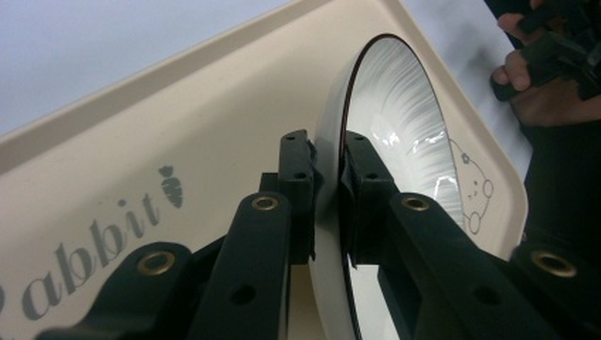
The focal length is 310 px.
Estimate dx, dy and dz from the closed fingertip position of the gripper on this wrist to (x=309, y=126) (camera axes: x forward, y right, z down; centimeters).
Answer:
(9.1, 0.1, -2.3)

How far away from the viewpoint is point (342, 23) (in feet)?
0.796

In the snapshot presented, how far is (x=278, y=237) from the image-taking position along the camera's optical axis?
0.218ft

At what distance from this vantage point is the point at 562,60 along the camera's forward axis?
23.6cm

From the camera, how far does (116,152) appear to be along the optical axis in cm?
13.6

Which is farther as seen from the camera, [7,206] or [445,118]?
[445,118]

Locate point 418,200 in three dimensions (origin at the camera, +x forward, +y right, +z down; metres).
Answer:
(0.080, 0.031, 0.008)

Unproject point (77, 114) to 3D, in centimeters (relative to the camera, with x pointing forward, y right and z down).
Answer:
(12.5, -9.1, -2.3)

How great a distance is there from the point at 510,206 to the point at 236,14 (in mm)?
296

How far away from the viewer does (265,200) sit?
81 mm

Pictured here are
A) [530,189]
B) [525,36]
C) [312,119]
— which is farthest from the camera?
[530,189]

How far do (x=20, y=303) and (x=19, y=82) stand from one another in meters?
0.087

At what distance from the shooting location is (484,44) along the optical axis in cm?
36.9

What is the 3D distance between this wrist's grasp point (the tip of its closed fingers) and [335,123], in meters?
0.013

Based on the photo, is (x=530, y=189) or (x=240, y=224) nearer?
(x=240, y=224)

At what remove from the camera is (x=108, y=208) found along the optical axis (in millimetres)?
129

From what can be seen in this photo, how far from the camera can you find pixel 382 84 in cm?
17.6

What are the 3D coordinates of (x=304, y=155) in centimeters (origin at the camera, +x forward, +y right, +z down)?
(10.0, 0.1, -0.5)

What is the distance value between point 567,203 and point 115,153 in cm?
43.6

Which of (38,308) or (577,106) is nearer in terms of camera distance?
(38,308)

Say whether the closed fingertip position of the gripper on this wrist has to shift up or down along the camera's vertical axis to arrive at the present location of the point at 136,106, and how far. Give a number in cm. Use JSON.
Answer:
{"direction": "up", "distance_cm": 2.6}

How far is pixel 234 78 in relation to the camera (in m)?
0.178

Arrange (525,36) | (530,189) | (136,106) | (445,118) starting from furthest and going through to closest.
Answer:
(530,189) > (525,36) > (445,118) > (136,106)

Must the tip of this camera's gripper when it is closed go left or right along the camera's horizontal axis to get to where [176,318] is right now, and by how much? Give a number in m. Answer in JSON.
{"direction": "left", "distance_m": 0.027}

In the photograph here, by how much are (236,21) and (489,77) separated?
12.12 inches

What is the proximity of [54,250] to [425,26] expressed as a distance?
0.347 metres

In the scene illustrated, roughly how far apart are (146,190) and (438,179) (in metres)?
0.177
